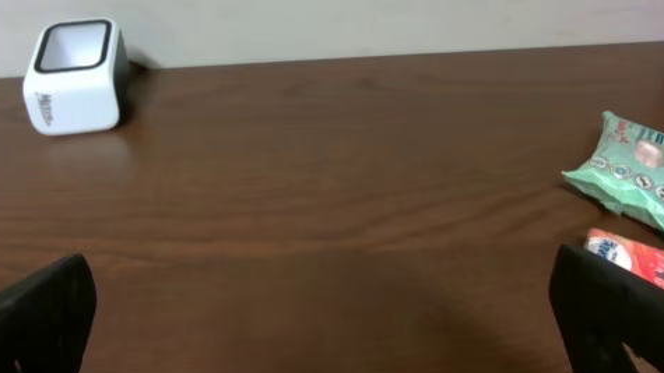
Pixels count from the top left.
Is the pale green packet near (x=639, y=169) left or right of the gripper, and by how much in cm?
Approximately 24.5 cm to the right.
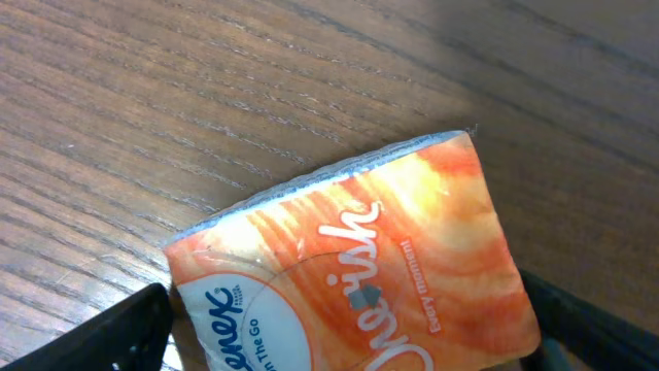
Is the small orange packet near (x=348, y=273) left or right of the gripper, and by how much in cm?
Approximately 0.5 cm to the right.
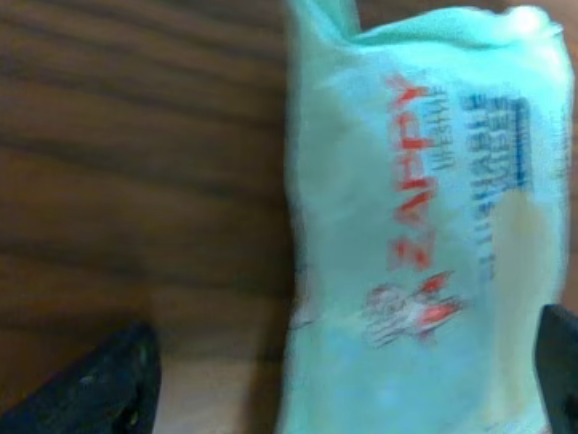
Is the pale green packet near (x=433, y=95) left or right of the gripper, and by how much in cm?
Approximately 1.9 cm to the right.
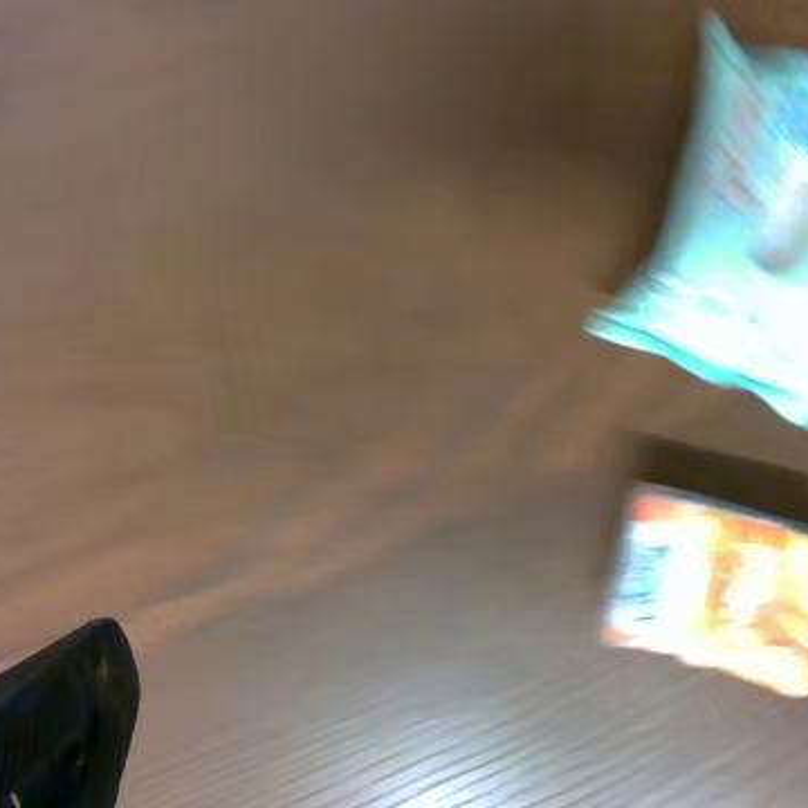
Is the small orange packet near (x=730, y=586) left or right of the gripper, and by how much in cm?
Approximately 8.5 cm to the right.
